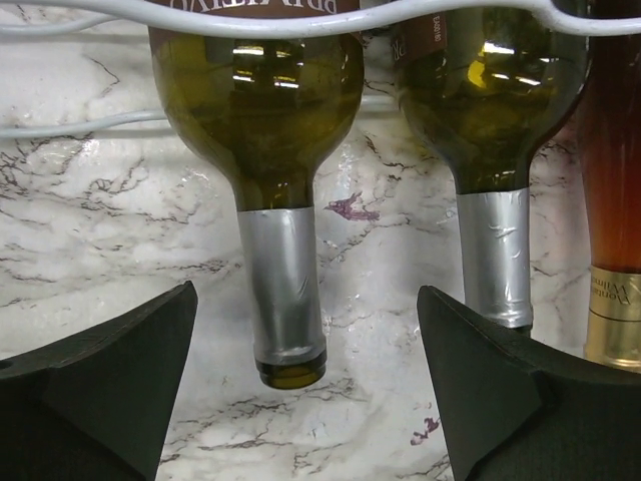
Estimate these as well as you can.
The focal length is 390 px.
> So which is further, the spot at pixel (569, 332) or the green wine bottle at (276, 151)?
The spot at pixel (569, 332)
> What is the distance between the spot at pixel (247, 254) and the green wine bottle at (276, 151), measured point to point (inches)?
~1.5 inches
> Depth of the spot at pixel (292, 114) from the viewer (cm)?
~12.6 centimetres
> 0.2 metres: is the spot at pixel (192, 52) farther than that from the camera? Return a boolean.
False
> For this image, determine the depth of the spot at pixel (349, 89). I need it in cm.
~13.4 centimetres
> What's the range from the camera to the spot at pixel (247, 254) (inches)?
~5.7 inches
